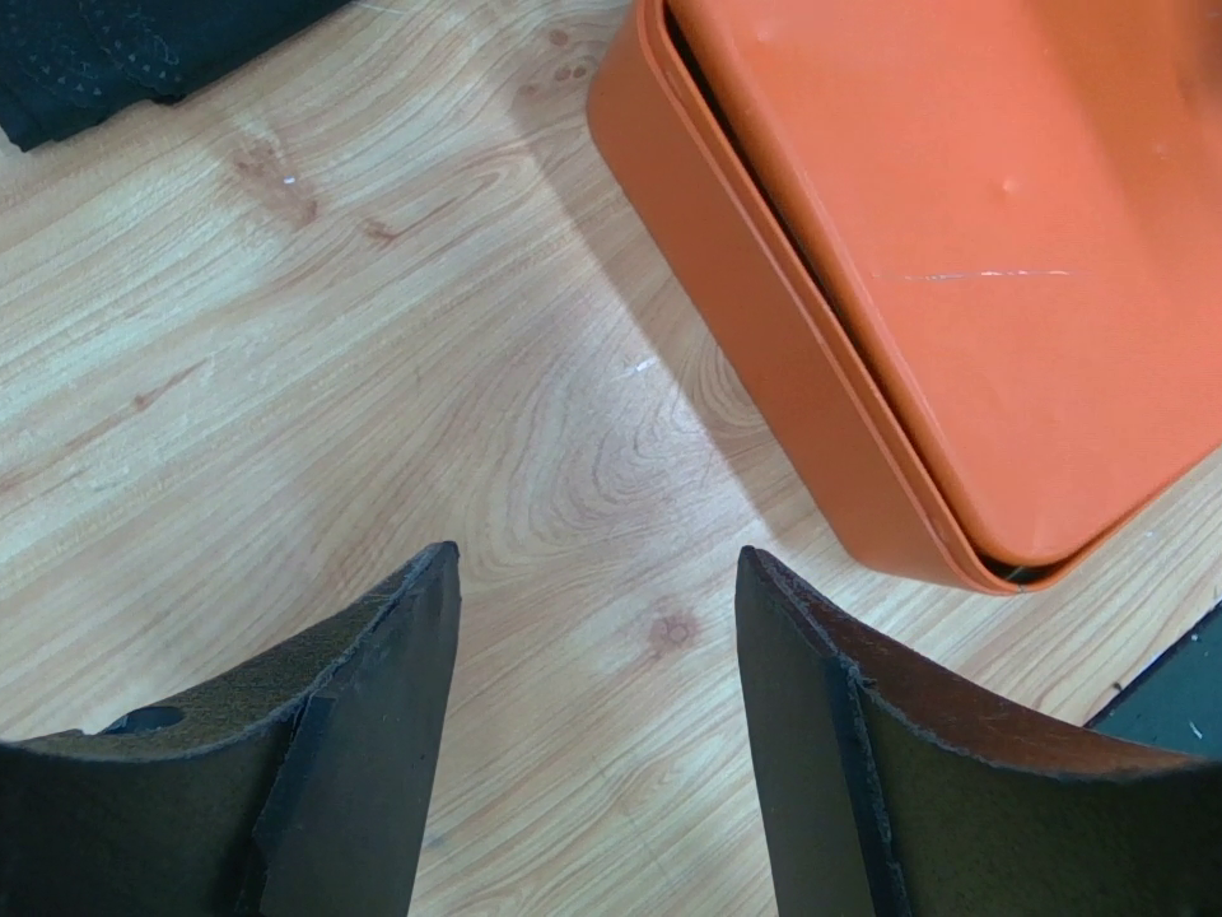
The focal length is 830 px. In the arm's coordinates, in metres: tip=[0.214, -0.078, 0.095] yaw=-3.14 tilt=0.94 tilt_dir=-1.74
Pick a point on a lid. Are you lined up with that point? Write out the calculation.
Lid: pixel (1095, 231)
Spot straight below the gripper: (529, 546)
Offset right in the picture ≈ 0.126 m
Offset up in the picture ≈ 0.079 m
Picture right, in the arm's axes = (cos(yaw), sin(yaw)) = (cos(-3.14), sin(-3.14)) = (-1.000, -0.002)
Picture up, in the arm's axes = (-sin(yaw), cos(yaw)) = (0.002, -1.000)
Move = offset right · picture right + offset up · picture up = 0.126 · (-1.000, -0.002) + 0.079 · (0.002, -1.000) = (-0.126, -0.079) m
Target = tip + move = (0.214, -0.078) + (-0.126, -0.079) = (0.088, -0.157) m
Length of the move = √((-0.126)² + (-0.079)²) = 0.149 m
Lined up (within 0.02 m)? 0.149 ≥ 0.02, so no
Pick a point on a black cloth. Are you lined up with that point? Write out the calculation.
Black cloth: pixel (55, 59)
Spot straight below the gripper: (529, 546)
Offset right in the picture ≈ -0.118 m
Offset up in the picture ≈ 0.116 m
Picture right, in the arm's axes = (cos(yaw), sin(yaw)) = (cos(-3.14), sin(-3.14)) = (-1.000, -0.002)
Picture up, in the arm's axes = (-sin(yaw), cos(yaw)) = (0.002, -1.000)
Move = offset right · picture right + offset up · picture up = -0.118 · (-1.000, -0.002) + 0.116 · (0.002, -1.000) = (0.118, -0.116) m
Target = tip + move = (0.214, -0.078) + (0.118, -0.116) = (0.332, -0.194) m
Length of the move = √(0.118² + (-0.116)²) = 0.165 m
Lined up (within 0.02 m)? 0.165 ≥ 0.02, so no
